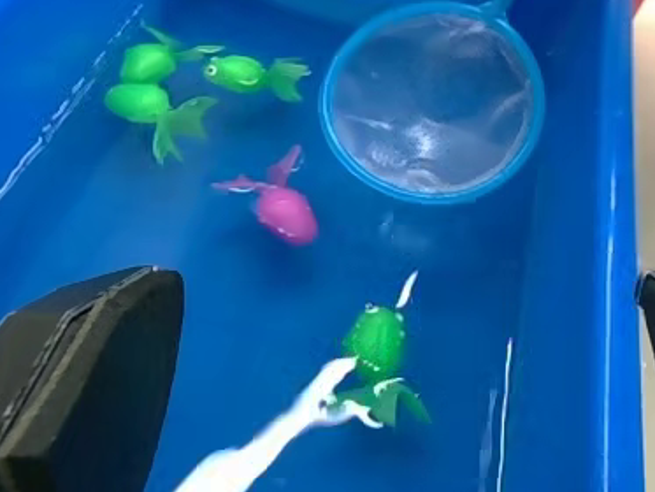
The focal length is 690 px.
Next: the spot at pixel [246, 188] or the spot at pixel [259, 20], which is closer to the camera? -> The spot at pixel [246, 188].
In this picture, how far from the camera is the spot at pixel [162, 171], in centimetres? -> 22.5 cm.
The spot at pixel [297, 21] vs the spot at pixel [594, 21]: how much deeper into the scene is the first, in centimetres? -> 6.5 cm.
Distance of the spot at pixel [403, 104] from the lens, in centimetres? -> 22.3 cm.
